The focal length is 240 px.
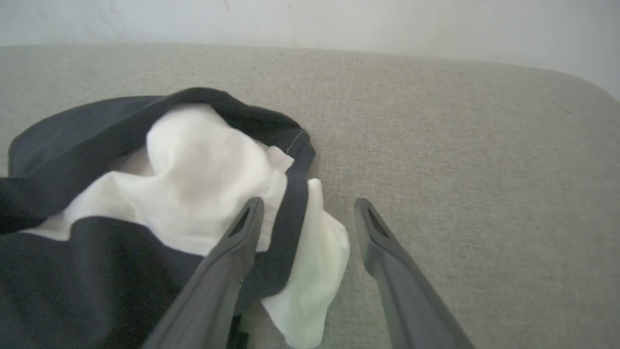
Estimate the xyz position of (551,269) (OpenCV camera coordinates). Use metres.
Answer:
(0.168, 0.067, 0.157)

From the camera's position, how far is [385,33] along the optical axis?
393mm

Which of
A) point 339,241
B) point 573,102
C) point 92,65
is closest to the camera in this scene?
point 339,241

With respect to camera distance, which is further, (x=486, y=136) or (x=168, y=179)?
(x=486, y=136)

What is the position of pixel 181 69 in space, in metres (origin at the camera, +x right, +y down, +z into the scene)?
(-0.151, -0.124, 0.282)

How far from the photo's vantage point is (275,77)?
0.879ft

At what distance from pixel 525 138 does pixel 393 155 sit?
135 mm

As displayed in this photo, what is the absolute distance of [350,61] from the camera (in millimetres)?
294

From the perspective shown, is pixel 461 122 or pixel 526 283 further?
pixel 461 122

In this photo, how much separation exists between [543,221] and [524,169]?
4.8 centimetres

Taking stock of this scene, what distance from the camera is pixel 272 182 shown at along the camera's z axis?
0.387 ft

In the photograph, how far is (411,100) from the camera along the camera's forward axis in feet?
0.805

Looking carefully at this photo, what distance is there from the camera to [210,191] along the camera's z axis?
10.9 cm

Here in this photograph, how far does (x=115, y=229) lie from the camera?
0.103m

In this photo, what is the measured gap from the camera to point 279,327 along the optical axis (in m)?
0.115

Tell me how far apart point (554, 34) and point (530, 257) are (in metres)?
0.398

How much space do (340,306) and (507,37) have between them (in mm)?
472
